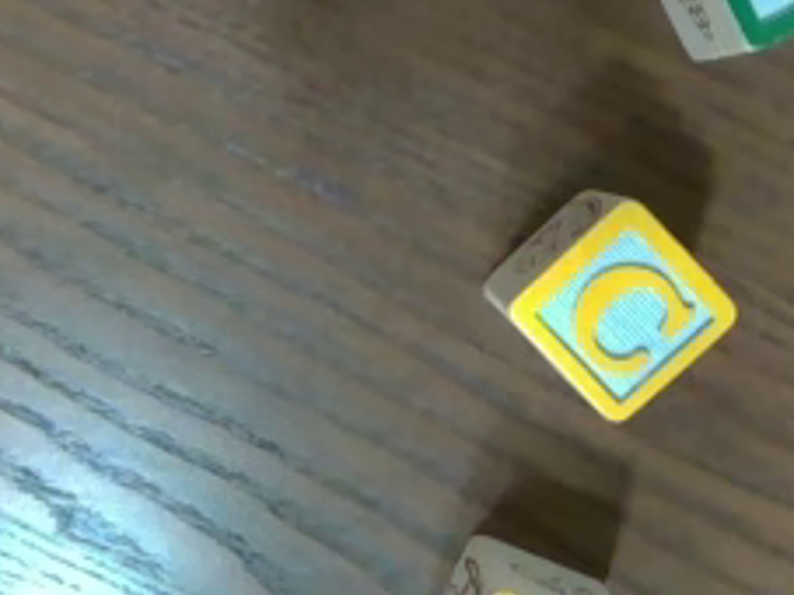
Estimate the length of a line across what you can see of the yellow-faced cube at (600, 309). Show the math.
Actual span ≈ 2.9 cm
Edge pixels: (550, 358), (672, 242)
Apparent span = √((672 - 550)² + (358 - 242)²) = 168 px
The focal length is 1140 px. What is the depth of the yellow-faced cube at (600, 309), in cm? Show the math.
Depth = focal length × actual span / apparent span = 1140 × 2.9 / 168 = 19.7 cm
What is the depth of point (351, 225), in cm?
22.9
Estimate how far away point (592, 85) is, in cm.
22.3
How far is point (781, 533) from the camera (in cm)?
23.1
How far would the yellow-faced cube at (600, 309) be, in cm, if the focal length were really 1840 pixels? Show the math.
Depth = focal length × actual span / apparent span = 1840 × 2.9 / 168 = 31.8 cm
